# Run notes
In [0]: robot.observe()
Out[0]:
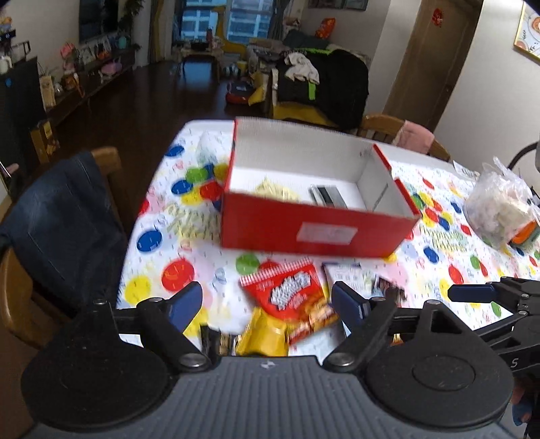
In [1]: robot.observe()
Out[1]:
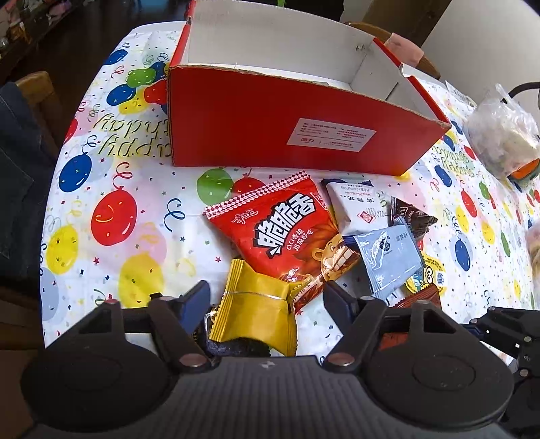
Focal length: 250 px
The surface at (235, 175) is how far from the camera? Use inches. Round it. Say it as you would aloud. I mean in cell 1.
nine inches
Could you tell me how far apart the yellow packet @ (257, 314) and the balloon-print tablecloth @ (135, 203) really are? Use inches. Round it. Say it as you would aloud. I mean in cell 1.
six inches
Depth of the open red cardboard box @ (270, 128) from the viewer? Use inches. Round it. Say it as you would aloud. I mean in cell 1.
eight inches
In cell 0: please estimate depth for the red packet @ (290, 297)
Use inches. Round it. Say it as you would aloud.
twelve inches
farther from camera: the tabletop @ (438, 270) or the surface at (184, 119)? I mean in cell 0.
the surface at (184, 119)
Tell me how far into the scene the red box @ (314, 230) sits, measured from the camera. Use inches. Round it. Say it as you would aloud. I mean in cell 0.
thirteen inches
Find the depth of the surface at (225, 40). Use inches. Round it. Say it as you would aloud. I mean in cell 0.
one hundred forty-one inches
